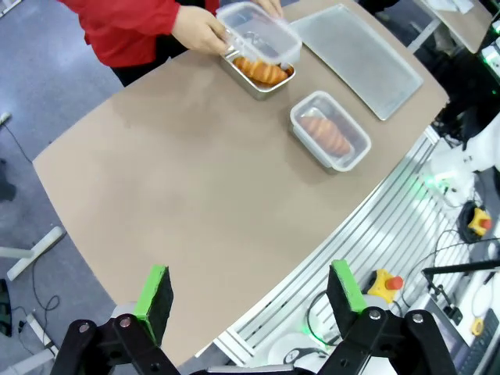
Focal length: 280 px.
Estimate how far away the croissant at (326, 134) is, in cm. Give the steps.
True size ≈ 12.7 cm
Endpoints: (310, 116), (345, 154)
Size in the image = √((345 − 310)² + (154 − 116)²) = 52 px
Distance = focal length × true size / size in the image = 280 × 12.7 / 52 = 68.4 cm
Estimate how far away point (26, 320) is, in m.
1.118
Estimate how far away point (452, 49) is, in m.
1.586
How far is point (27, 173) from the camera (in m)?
1.336
